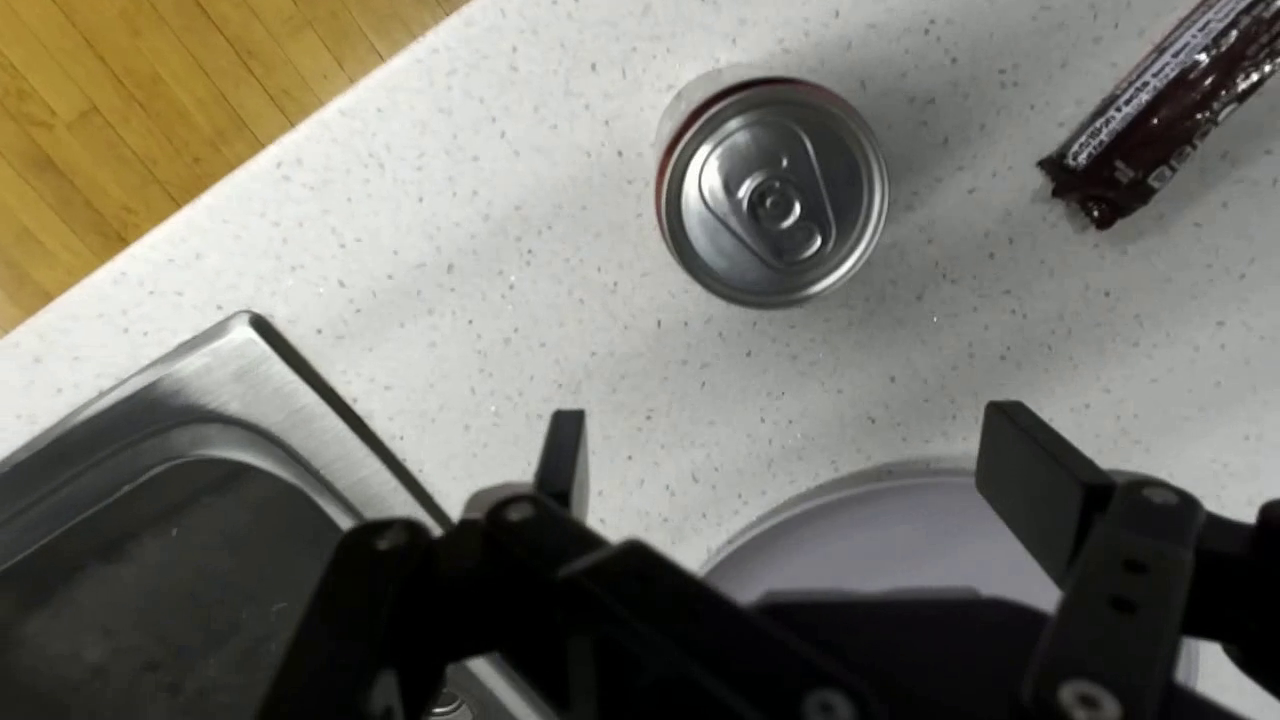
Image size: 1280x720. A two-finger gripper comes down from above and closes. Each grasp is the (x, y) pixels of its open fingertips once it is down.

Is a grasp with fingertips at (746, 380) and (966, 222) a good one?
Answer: No

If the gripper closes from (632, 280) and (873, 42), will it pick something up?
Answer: Yes

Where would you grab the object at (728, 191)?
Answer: [[650, 267], [876, 87]]

